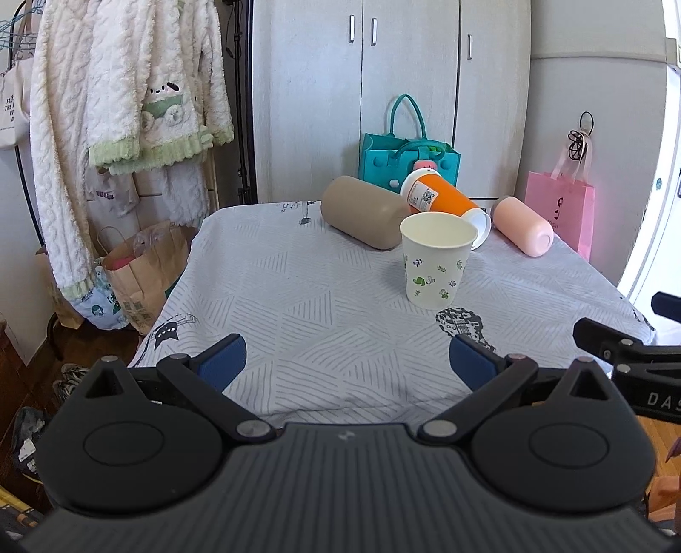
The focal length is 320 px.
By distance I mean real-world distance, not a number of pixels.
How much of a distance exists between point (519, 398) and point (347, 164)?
3.359 feet

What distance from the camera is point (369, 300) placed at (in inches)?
12.50

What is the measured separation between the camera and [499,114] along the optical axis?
1021 mm

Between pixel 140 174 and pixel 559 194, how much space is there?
1515mm

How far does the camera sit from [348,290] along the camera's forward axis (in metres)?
0.332

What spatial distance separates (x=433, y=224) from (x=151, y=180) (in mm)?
1140

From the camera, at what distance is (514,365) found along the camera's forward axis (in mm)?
84

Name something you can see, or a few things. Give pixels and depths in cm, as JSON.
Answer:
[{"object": "grey patterned tablecloth", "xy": [298, 298], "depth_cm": 31.5}, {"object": "orange cup", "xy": [443, 204], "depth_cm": 41.7}, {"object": "tan cup", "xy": [362, 217], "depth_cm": 38.6}, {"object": "pink cup", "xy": [522, 226], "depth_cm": 40.9}, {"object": "rack", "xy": [239, 99], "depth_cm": 93.3}, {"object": "brown paper bag", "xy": [141, 272], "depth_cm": 82.5}]

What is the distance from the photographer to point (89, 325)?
109.4cm

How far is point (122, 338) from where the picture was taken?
1035 millimetres

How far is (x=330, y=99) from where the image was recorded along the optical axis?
2.999 feet

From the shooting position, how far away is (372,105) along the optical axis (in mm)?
944

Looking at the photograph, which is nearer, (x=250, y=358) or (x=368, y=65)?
(x=250, y=358)

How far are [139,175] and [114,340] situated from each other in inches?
26.84

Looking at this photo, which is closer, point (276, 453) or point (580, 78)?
point (276, 453)

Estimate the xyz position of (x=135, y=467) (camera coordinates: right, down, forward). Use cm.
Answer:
(-3.7, 3.7, 3.8)

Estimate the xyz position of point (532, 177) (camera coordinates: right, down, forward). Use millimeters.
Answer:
(679, -304, 968)
